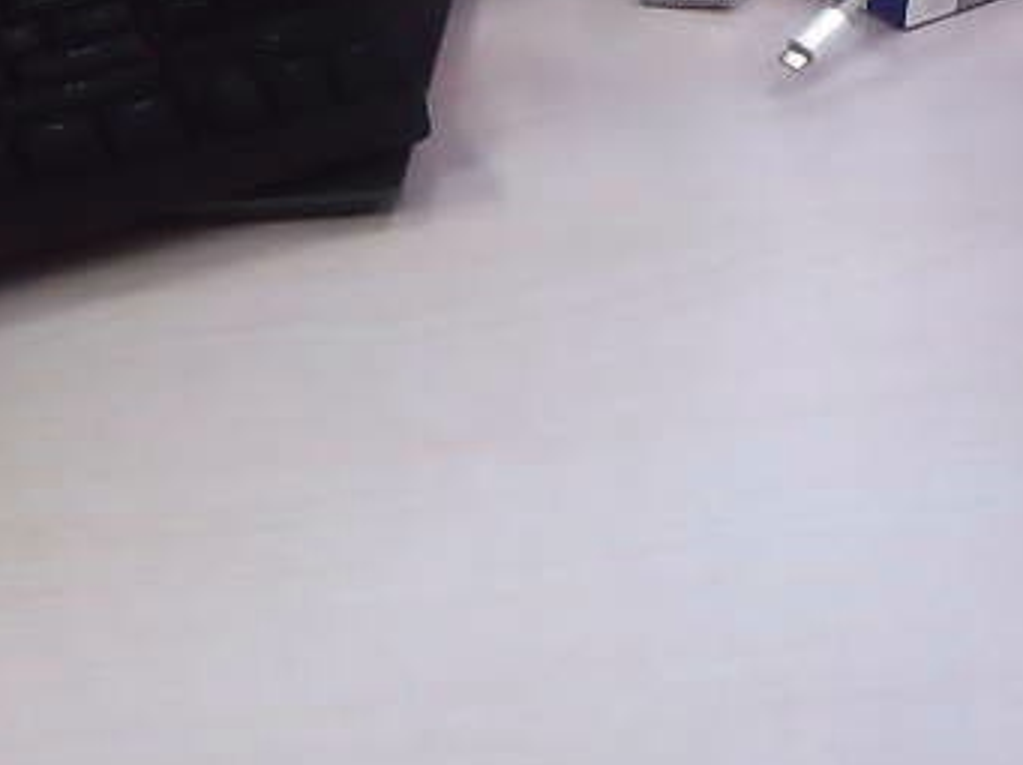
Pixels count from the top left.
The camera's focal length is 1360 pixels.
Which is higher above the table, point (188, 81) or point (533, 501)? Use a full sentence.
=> The one that's higher is point (188, 81).
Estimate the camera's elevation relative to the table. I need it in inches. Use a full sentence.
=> The camera is 8.2 inches above the table.
